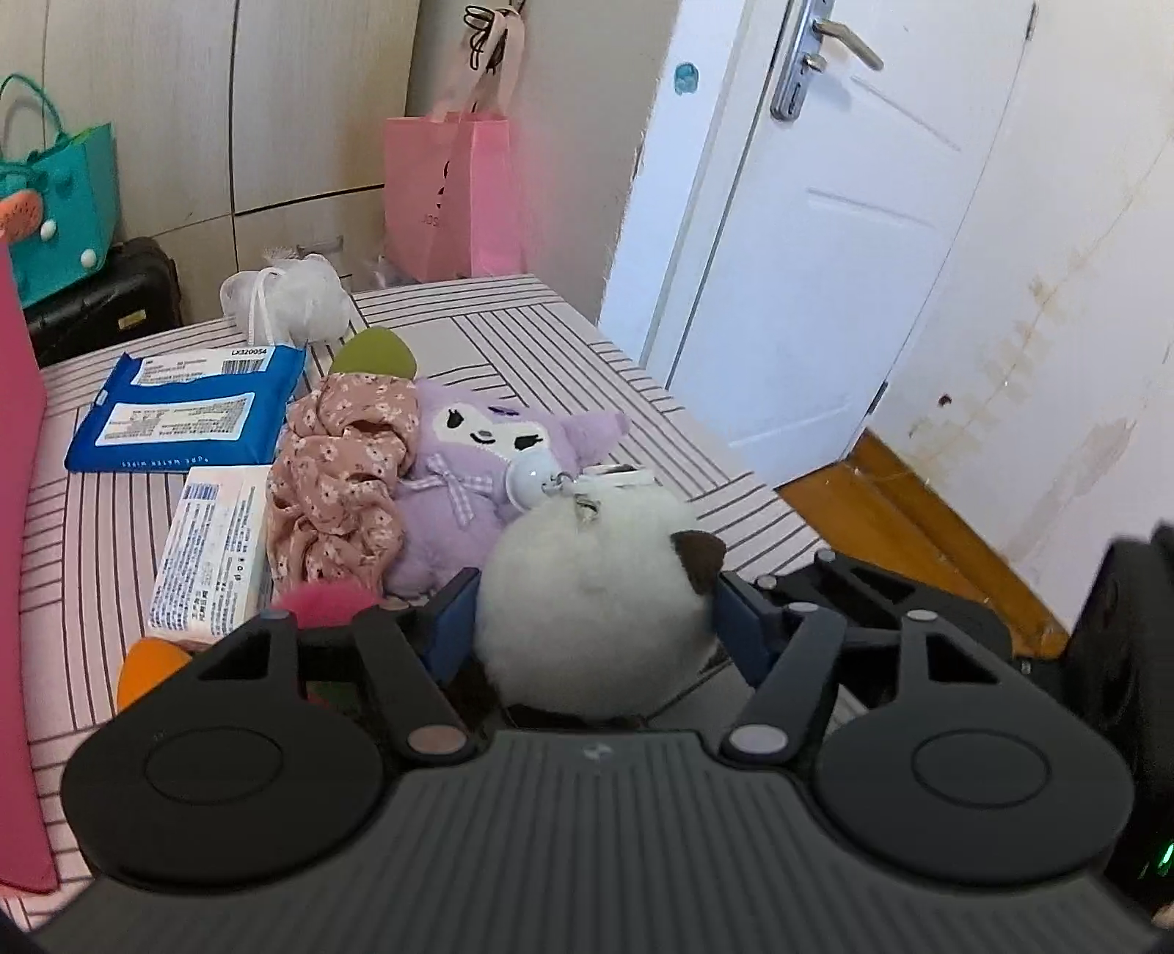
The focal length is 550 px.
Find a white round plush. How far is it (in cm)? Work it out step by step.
Pixel: (593, 624)
Endpoints: (477, 619), (694, 592)
Size in pixels = sqrt((694 - 477)^2 + (619 - 592)^2) = 219 px
True size ≈ 5.9 cm
Depth = focal length * true size / size in pixels = 550 * 5.9 / 219 = 14.8 cm
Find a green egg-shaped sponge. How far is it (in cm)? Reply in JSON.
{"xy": [376, 349], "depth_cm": 24.3}
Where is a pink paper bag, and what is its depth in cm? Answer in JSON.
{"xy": [450, 187], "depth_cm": 66.6}
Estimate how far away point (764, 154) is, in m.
0.574
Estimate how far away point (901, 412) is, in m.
1.297
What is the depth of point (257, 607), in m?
0.155
